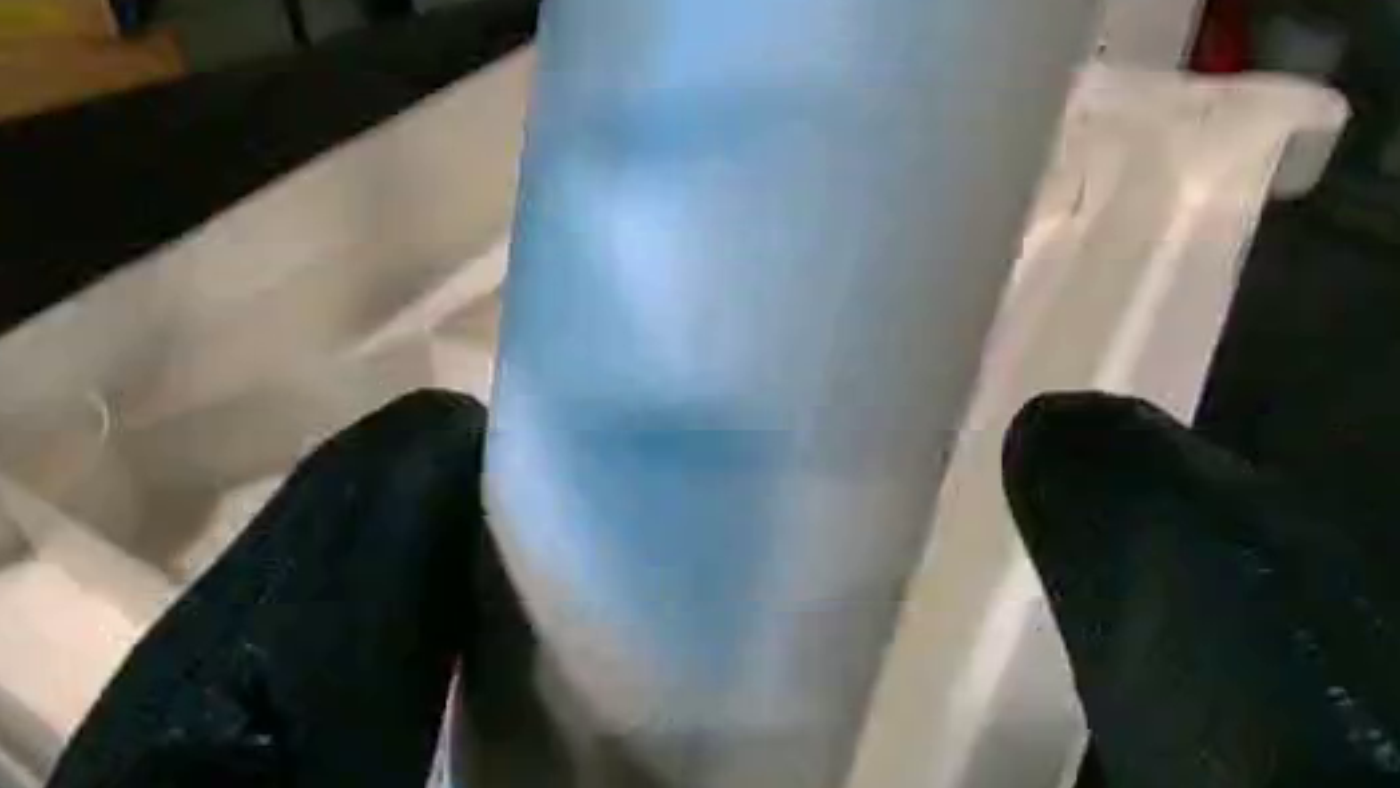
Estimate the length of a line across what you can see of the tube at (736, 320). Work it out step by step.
Real size ≈ 3.2 cm
Endpoints: (514, 254), (967, 390)
Size in the image = √((967 - 514)² + (390 - 254)²) = 473 px
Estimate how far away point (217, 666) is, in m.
0.062
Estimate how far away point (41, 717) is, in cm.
23.8
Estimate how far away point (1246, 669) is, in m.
0.068
